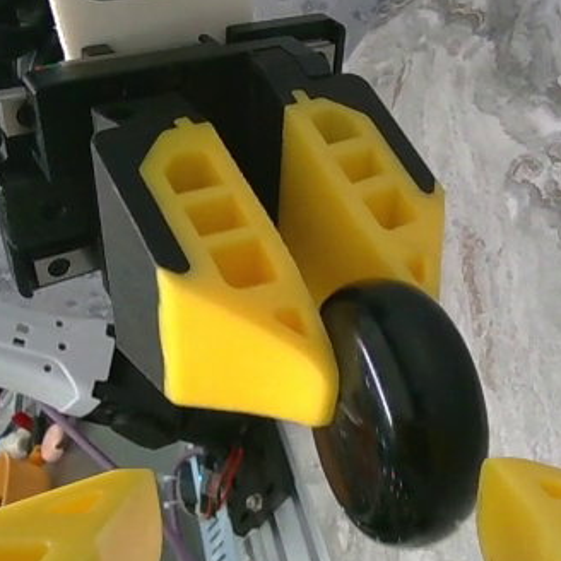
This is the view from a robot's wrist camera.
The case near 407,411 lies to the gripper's right.
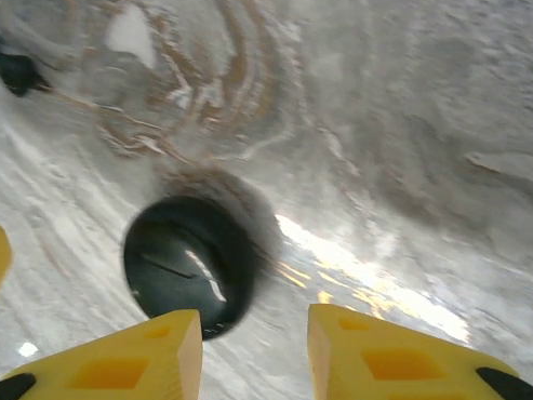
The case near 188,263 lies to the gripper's left.
